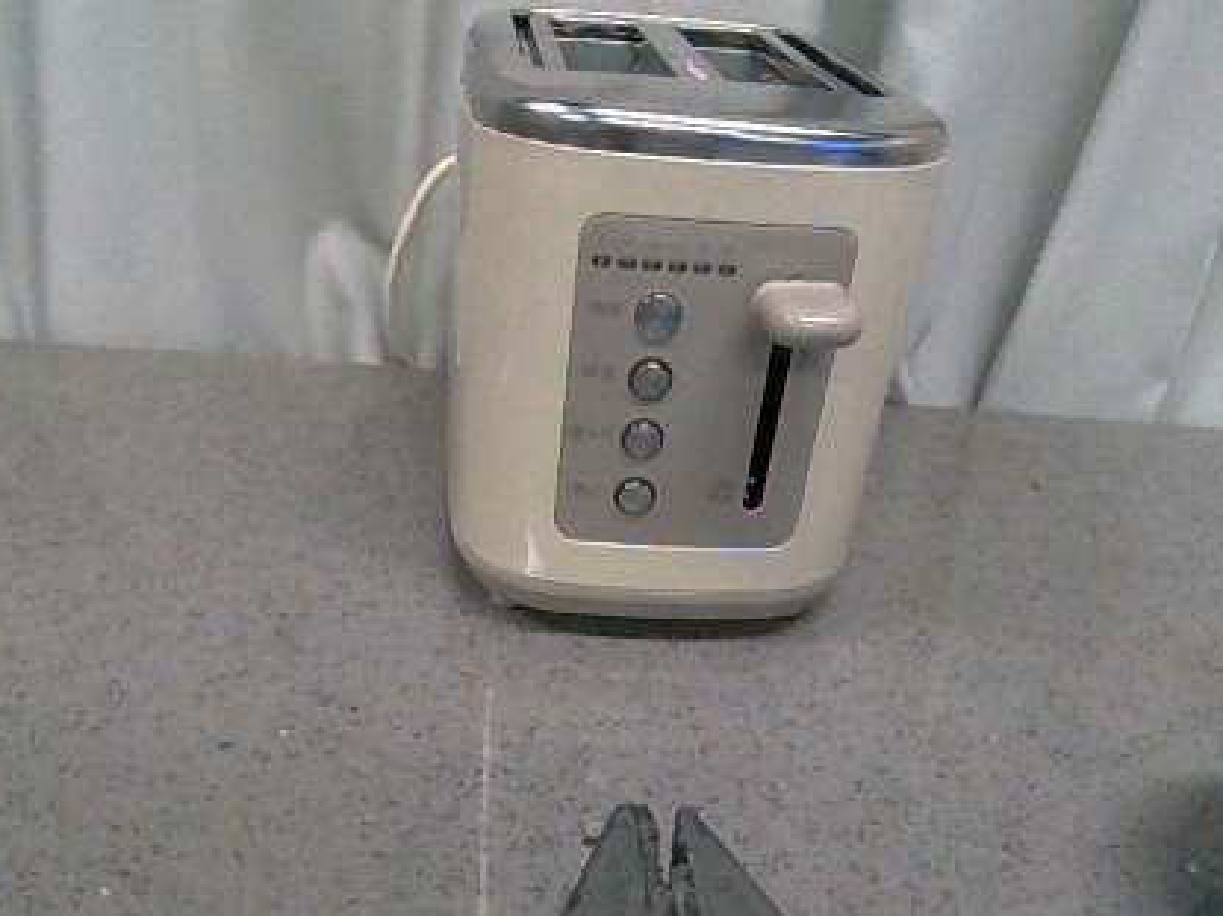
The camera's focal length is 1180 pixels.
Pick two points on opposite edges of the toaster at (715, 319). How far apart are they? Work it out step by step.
Physical size ~ 15.1 cm
Edges: (454, 305), (902, 329)
Size in pixels = sqrt((902 - 454)**2 + (329 - 305)**2) = 449 px
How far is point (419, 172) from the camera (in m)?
0.62
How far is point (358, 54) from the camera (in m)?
0.60
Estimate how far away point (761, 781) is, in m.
0.39
